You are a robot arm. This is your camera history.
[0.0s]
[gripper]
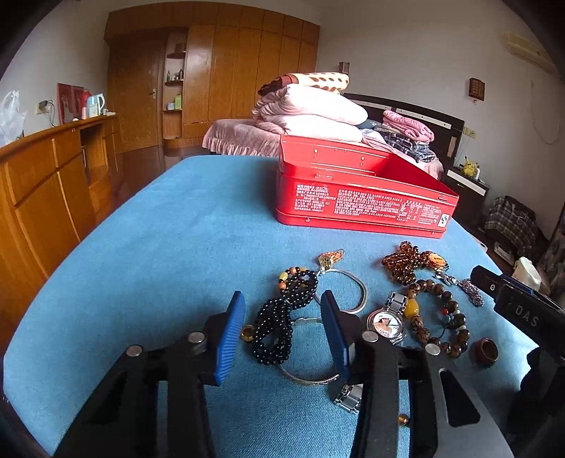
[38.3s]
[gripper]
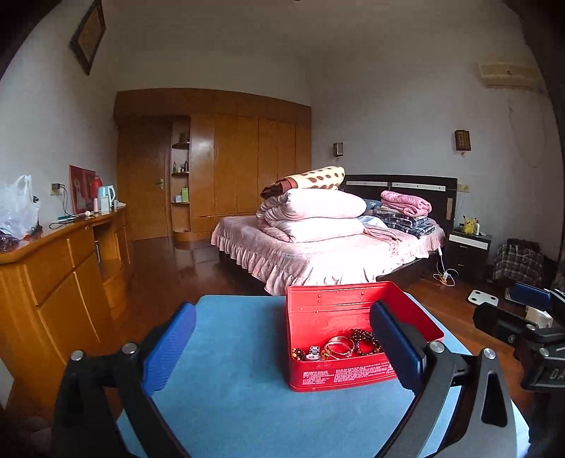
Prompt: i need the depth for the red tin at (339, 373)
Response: 24.5 centimetres

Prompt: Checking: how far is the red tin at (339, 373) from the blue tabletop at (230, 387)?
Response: 15.8 centimetres

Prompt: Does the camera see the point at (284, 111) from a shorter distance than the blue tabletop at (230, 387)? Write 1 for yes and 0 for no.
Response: 0

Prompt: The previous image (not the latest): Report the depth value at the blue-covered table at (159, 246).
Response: 18.6 centimetres

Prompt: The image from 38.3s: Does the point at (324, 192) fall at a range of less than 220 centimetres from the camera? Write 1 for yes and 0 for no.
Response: 1

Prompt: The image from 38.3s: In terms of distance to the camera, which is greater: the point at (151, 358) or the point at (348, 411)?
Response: the point at (348, 411)

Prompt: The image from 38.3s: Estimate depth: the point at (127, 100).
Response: 220.1 centimetres

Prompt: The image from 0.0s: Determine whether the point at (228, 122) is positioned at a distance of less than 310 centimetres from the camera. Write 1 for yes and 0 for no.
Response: 1

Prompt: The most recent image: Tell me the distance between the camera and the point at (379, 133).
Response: 264.1 centimetres

